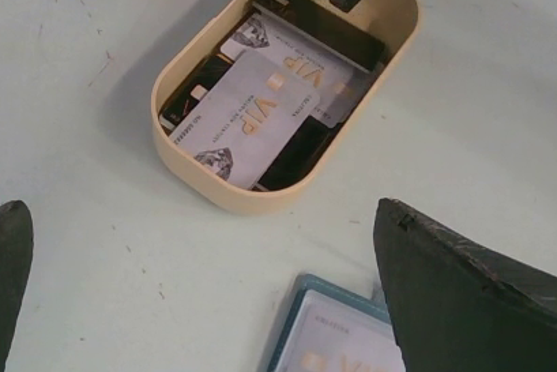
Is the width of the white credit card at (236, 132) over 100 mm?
nope
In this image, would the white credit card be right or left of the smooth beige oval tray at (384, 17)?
left
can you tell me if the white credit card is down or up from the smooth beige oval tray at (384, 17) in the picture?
down
